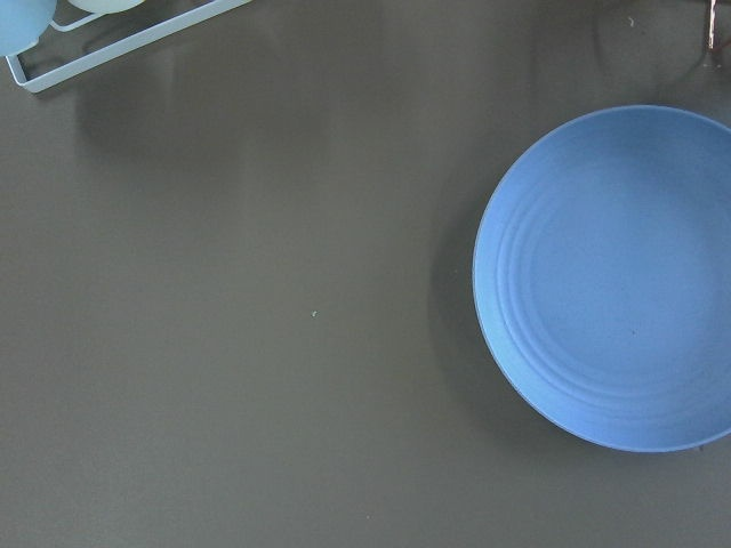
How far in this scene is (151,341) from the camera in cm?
37.5

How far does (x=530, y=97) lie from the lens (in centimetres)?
37.9

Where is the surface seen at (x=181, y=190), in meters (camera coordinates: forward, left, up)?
(0.379, 0.132, 0.062)

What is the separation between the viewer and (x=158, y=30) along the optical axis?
381 mm

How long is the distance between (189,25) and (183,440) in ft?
0.97

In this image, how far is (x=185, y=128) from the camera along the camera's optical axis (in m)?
0.38

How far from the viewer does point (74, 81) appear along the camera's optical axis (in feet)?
1.26

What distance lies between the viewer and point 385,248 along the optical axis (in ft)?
1.23

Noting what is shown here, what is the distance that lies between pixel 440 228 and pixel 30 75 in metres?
0.32

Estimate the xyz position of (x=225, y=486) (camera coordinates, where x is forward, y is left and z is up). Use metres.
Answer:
(0.370, 0.098, -0.146)

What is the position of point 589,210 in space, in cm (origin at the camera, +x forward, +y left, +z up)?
(37.5, -15.8, 4.7)

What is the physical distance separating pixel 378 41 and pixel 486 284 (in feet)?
0.62

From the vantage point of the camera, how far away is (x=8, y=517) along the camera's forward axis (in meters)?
0.37

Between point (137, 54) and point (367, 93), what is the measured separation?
0.17m

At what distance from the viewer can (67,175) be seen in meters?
0.38

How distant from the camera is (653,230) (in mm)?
373

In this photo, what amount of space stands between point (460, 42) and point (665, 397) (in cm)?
28.7

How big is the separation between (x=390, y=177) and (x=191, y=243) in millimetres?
149
